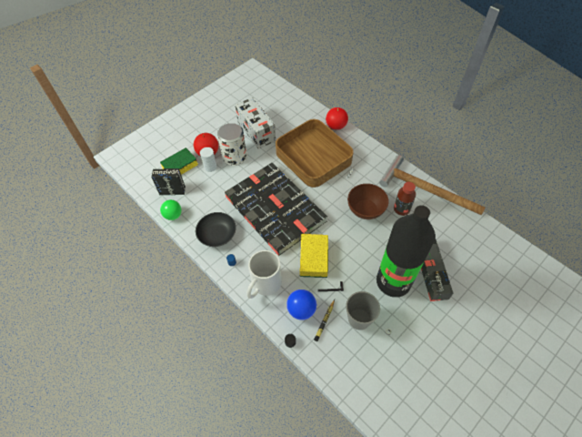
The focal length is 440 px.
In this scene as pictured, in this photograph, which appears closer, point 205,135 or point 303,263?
point 303,263

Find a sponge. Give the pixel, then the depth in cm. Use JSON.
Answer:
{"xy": [314, 256], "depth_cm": 110.4}

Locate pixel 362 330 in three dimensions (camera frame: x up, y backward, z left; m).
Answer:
(-0.264, -1.033, -0.168)

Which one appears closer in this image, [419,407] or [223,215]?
[419,407]

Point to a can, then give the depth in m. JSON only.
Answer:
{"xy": [232, 144], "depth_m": 1.232}

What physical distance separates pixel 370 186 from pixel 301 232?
0.779ft

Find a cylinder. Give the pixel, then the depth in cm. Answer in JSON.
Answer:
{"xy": [208, 159], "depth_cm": 125.8}

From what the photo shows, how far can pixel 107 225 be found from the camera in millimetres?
2318

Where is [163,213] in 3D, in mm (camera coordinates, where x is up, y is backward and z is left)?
(13, -1175, 342)

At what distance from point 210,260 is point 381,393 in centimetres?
52.3

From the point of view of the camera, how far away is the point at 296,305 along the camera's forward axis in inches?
39.42

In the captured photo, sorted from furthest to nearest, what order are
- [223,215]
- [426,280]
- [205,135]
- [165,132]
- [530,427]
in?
1. [165,132]
2. [205,135]
3. [223,215]
4. [426,280]
5. [530,427]

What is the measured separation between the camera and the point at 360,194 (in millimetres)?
1227

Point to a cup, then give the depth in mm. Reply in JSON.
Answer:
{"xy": [362, 309], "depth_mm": 1056}

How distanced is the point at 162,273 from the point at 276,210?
117.0 centimetres

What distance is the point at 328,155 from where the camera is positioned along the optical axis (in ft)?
4.350

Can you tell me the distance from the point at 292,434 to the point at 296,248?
38.86 inches

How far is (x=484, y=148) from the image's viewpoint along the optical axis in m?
2.552

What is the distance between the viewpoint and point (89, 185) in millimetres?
2467

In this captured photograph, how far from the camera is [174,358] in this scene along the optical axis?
6.337ft

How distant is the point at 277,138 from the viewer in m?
1.313
